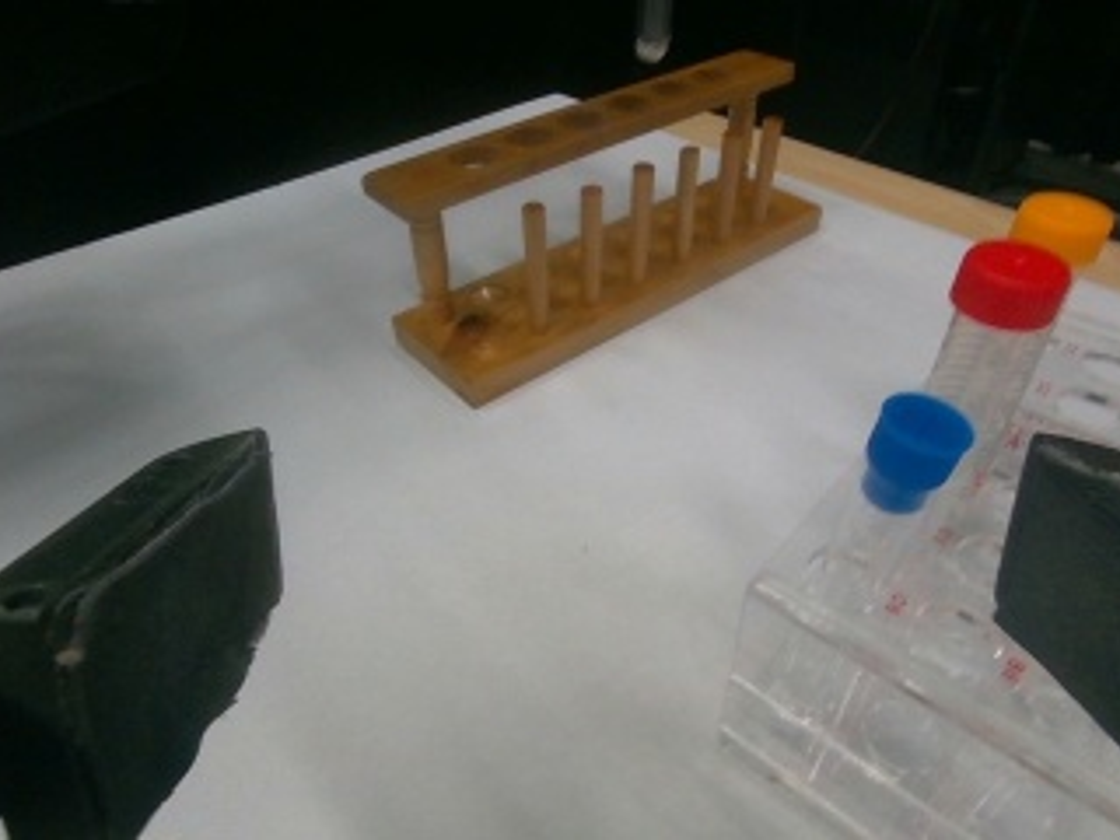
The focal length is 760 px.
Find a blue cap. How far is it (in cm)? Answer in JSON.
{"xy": [918, 446], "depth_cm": 13.4}
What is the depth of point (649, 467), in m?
0.297
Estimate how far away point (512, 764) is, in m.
0.210
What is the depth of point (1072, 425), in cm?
20.6
